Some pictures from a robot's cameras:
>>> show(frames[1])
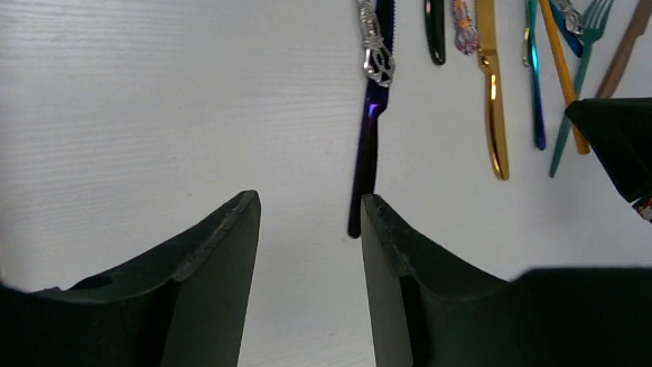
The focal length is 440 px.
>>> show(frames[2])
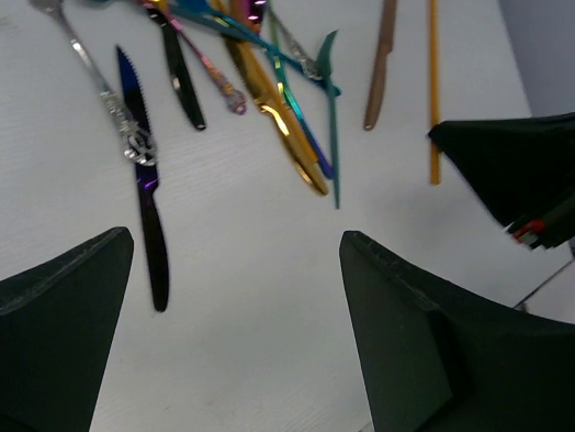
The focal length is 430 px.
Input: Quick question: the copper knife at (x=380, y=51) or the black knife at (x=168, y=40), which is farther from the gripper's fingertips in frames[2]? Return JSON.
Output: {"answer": "copper knife"}
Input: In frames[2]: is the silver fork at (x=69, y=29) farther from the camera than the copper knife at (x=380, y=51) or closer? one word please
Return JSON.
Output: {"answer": "closer"}
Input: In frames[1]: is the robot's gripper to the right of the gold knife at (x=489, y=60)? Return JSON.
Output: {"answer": false}
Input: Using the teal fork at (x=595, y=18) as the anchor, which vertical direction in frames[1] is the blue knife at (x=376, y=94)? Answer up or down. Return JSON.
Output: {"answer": "down"}
